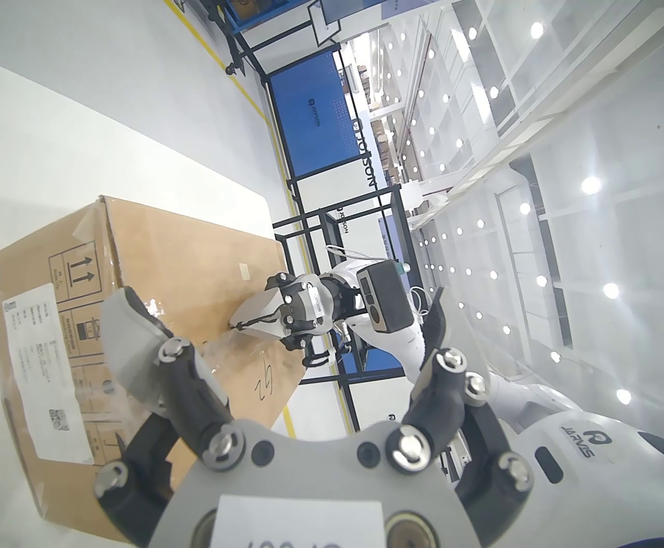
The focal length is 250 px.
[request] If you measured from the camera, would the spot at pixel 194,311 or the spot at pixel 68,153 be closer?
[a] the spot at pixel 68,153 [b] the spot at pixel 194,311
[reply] b
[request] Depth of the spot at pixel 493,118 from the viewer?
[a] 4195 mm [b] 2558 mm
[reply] a
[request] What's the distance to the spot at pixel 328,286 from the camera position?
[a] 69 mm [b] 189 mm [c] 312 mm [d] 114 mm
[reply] c
